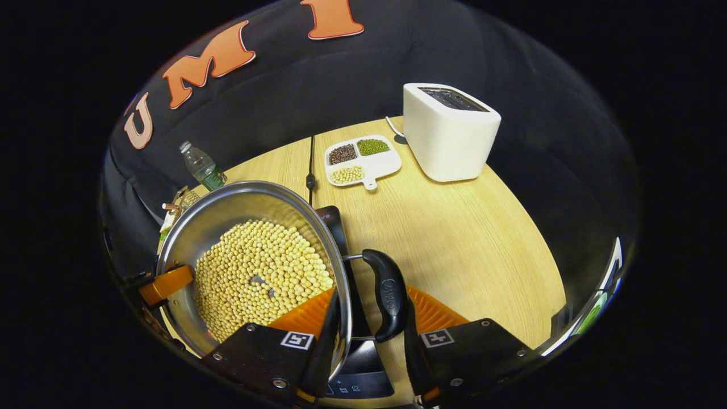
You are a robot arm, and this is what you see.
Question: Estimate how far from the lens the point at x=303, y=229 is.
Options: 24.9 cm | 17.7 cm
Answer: 17.7 cm

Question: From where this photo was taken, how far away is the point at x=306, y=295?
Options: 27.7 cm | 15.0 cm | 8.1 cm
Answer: 15.0 cm

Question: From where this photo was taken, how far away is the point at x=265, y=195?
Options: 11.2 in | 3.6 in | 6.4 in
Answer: 6.4 in

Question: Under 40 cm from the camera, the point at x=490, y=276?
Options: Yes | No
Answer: Yes

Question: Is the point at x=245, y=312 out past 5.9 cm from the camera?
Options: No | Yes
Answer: Yes

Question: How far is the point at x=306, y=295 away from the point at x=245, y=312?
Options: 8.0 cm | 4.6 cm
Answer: 8.0 cm

